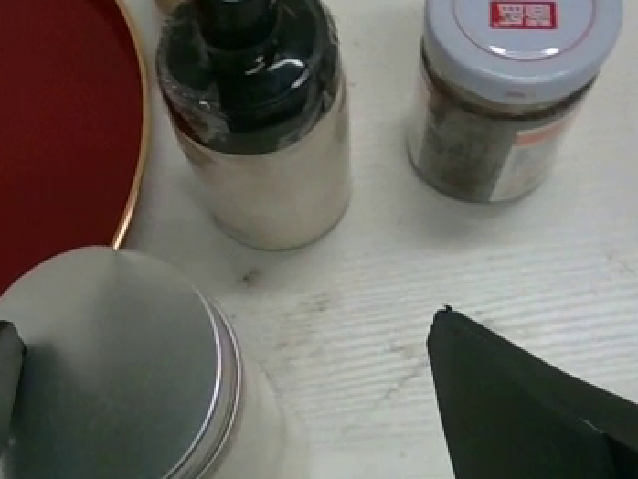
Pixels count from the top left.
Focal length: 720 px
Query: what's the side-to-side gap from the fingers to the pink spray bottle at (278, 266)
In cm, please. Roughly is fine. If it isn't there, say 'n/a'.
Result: n/a
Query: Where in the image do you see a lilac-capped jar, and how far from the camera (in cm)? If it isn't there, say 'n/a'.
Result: (514, 61), 22 cm
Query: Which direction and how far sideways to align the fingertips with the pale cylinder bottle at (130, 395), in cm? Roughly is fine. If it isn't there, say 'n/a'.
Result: left: 2
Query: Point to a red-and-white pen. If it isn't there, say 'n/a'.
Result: n/a
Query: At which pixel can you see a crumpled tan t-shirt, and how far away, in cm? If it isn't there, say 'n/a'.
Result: n/a
